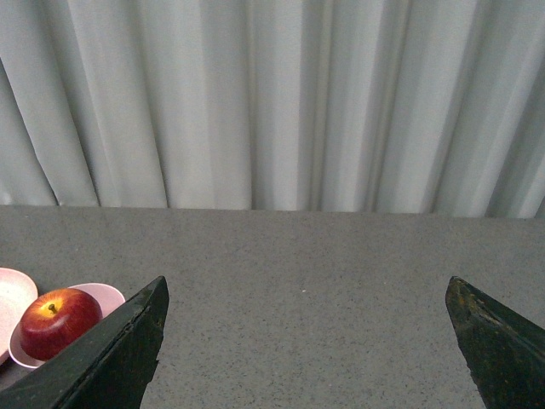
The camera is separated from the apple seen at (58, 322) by thirty-five centimetres.
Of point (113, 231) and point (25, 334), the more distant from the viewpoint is point (113, 231).
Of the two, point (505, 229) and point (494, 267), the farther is point (505, 229).
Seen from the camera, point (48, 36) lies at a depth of fifty-five centimetres.
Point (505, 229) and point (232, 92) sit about fifty-eight centimetres from each other.
